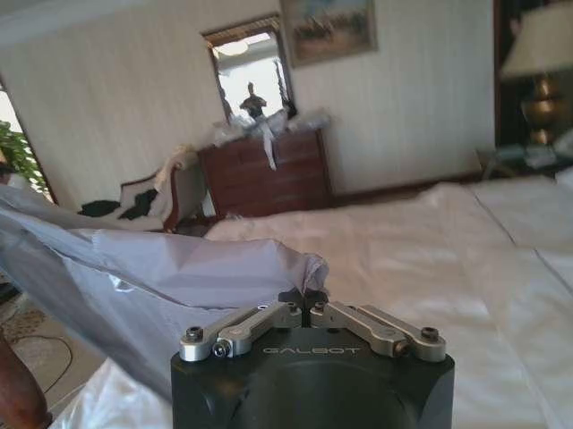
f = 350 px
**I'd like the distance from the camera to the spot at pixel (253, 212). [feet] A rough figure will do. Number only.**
11

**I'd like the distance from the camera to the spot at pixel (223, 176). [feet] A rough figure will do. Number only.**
11

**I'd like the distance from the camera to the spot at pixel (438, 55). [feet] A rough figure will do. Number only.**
10

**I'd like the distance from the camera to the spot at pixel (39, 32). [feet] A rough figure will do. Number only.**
12

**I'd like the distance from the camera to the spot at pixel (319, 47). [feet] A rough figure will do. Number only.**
11

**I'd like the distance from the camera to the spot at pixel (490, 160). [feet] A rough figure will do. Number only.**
7

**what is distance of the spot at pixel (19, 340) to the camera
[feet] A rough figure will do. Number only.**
8

